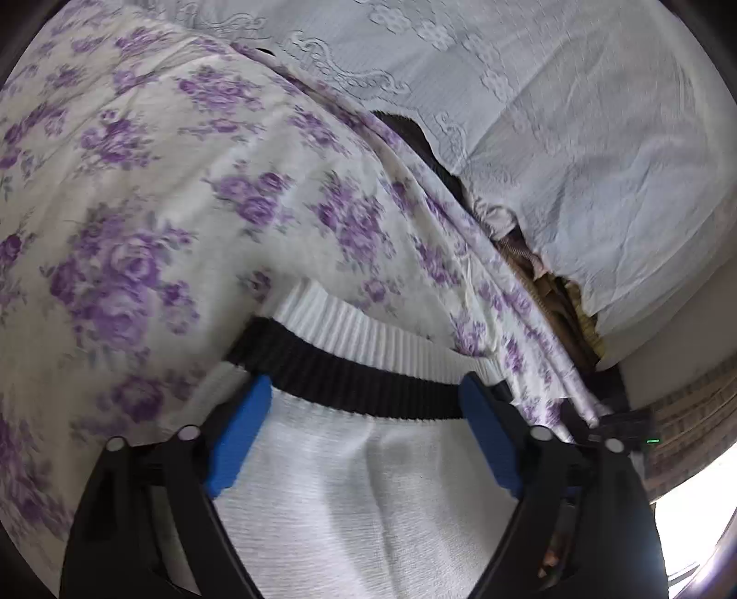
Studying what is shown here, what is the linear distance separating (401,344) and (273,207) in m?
0.112

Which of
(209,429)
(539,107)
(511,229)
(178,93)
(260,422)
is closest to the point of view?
(209,429)

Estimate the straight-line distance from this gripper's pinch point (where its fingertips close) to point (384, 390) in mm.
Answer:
25

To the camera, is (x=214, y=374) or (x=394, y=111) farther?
(x=394, y=111)

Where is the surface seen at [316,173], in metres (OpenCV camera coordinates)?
(-0.034, -0.092, 0.186)

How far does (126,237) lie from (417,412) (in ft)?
0.588

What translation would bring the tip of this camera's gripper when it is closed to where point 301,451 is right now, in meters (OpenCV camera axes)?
(-0.027, 0.029, -0.021)

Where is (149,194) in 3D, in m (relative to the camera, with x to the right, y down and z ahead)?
(-0.104, -0.053, 0.101)

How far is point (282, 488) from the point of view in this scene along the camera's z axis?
0.094 metres

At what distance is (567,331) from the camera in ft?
1.878

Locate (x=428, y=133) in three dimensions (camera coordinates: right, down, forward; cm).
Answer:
(9.1, -24.2, 34.7)

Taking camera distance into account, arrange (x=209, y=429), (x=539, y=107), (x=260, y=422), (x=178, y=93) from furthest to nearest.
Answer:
(x=539, y=107), (x=178, y=93), (x=260, y=422), (x=209, y=429)

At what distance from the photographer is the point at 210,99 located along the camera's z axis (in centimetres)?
14.3

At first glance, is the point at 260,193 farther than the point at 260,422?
Yes

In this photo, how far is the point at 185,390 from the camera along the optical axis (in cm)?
8.8

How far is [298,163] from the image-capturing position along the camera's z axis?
0.583 feet

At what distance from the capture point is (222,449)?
0.217 ft

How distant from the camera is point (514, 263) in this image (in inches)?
19.29

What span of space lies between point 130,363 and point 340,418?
9.6 cm

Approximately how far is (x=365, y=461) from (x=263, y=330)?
0.082 m

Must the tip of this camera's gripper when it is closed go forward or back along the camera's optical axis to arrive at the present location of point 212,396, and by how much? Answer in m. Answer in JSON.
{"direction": "back", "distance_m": 0.039}

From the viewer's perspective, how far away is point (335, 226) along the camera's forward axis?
0.605 feet

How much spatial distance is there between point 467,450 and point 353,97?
0.417m

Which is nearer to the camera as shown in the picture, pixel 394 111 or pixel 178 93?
pixel 178 93

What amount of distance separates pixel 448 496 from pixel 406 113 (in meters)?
0.427

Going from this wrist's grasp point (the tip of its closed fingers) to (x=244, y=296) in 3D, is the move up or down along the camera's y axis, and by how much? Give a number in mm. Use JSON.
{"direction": "up", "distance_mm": 38}

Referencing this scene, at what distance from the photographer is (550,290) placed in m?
0.530
